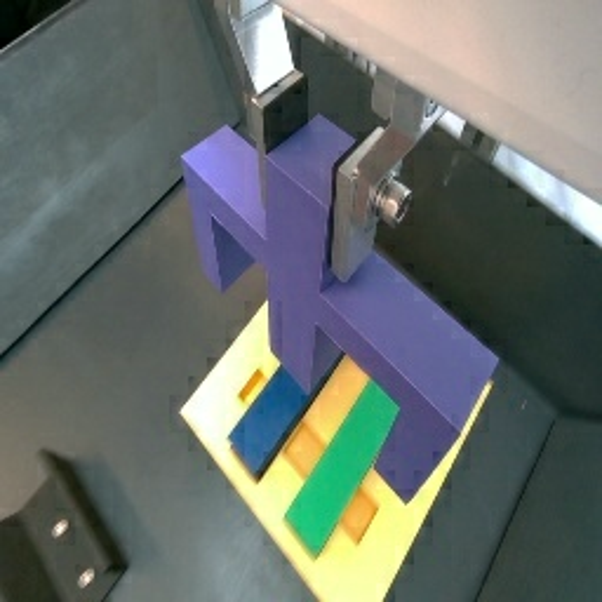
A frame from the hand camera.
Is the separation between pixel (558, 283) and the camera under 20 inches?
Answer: yes
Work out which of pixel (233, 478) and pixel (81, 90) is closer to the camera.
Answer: pixel (233, 478)
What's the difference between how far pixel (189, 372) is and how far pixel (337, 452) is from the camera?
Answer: roughly 4.6 inches
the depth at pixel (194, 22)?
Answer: roughly 21.4 inches
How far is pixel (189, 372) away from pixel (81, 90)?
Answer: roughly 12.5 inches
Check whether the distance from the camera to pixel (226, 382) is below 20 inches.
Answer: yes
